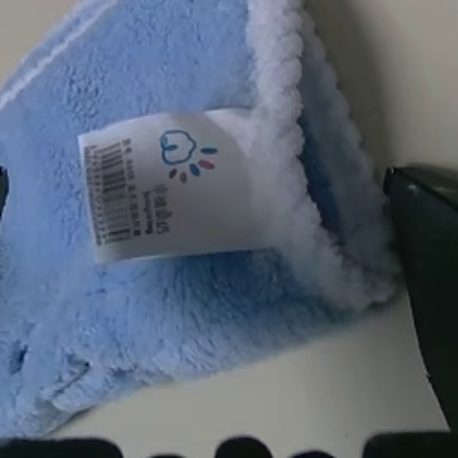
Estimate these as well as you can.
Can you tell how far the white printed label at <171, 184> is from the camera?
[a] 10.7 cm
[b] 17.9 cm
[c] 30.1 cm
a
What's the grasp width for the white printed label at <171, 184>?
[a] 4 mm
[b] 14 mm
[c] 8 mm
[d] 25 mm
d
